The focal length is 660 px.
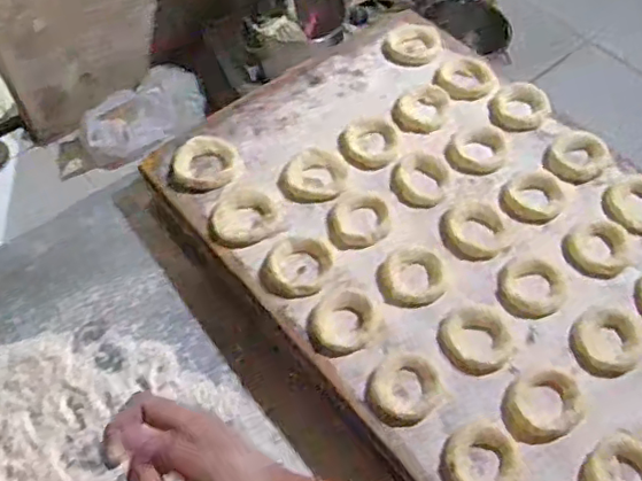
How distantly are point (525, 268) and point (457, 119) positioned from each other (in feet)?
0.663

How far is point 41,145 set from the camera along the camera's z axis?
2022mm

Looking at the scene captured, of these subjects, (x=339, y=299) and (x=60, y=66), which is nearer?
(x=339, y=299)

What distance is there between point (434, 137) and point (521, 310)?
228 millimetres

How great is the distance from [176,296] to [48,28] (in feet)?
4.962

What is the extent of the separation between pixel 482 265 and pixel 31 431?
46.3 centimetres

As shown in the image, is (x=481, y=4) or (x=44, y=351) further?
(x=481, y=4)

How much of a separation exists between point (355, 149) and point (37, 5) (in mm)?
1509

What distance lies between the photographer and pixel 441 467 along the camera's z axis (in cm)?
55.1

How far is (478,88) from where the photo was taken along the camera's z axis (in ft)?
2.563

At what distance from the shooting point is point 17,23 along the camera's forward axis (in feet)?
6.057

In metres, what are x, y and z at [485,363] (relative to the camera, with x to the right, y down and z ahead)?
(0.151, 0.113, 0.611)

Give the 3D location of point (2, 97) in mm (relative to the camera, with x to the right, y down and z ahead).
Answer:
(-961, -433, 2008)

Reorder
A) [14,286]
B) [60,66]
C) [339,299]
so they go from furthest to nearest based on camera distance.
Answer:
[60,66]
[14,286]
[339,299]

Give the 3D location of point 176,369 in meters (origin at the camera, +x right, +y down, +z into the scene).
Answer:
(-0.145, 0.129, 0.662)

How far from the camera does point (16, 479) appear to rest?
597mm

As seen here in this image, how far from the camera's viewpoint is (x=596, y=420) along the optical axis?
22.87 inches

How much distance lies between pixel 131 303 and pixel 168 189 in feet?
0.420

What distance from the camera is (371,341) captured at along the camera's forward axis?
2.042 feet

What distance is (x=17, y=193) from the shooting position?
1.966 meters

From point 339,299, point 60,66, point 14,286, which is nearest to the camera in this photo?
point 339,299

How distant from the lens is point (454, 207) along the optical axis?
705mm

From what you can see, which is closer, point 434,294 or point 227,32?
point 434,294
